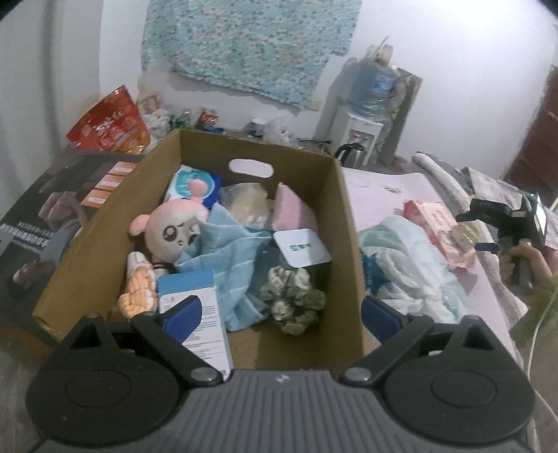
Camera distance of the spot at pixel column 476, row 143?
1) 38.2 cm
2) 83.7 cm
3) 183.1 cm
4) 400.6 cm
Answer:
3) 183.1 cm
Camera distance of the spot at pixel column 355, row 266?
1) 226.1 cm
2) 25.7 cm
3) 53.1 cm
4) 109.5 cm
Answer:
2) 25.7 cm
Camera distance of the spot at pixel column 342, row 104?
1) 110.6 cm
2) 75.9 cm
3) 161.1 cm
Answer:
3) 161.1 cm
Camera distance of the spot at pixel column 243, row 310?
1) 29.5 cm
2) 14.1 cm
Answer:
1) 29.5 cm
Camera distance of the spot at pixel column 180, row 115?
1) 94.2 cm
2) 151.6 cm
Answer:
2) 151.6 cm
